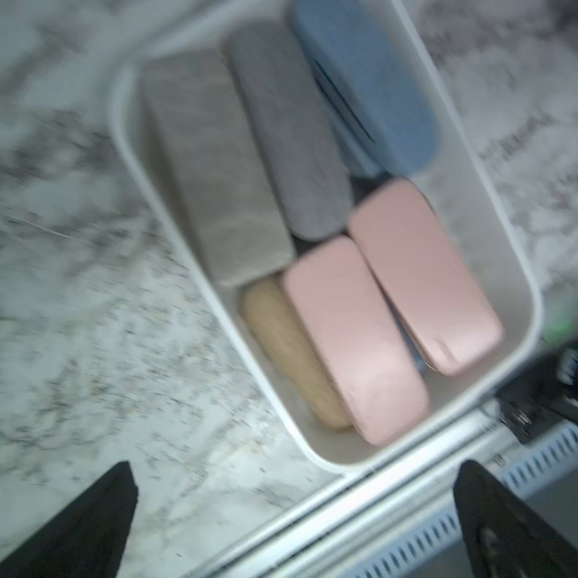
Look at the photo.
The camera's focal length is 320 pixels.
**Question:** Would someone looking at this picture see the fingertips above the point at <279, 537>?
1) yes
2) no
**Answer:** 1

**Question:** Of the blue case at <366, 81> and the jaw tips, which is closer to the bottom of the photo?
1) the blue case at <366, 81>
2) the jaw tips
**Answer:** 2

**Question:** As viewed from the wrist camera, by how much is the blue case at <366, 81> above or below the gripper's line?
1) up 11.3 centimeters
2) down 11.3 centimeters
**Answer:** 1

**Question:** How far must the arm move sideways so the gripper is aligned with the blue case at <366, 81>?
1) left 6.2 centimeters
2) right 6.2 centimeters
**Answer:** 2

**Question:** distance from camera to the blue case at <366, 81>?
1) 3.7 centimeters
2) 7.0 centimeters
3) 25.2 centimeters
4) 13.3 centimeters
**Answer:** 3

